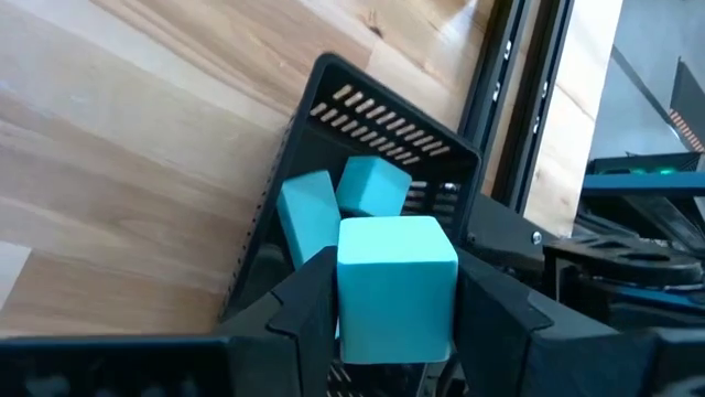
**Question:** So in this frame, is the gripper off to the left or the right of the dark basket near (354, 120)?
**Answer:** Right.

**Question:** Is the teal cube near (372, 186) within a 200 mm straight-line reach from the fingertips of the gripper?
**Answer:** Yes.

